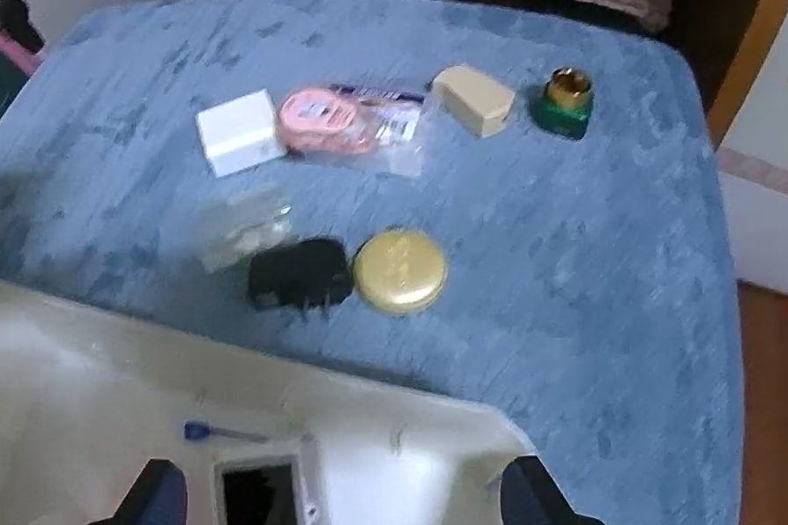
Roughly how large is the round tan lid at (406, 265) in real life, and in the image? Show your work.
Real size ≈ 5.3 cm
Edge pixels: (369, 303), (432, 240)
Apparent size = √((432 − 369)² + (303 − 240)²) = 89 px
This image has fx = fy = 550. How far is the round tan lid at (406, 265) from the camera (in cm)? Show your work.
Depth = focal length × real size ÷ apparent size = 550 × 5.3 ÷ 89 = 32.8 cm
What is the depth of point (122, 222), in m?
0.369
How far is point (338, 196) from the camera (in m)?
0.356
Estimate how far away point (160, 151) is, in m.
0.395
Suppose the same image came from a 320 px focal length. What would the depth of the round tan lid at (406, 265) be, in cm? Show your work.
Depth = focal length × real size ÷ apparent size = 320 × 5.3 ÷ 89 = 19.1 cm
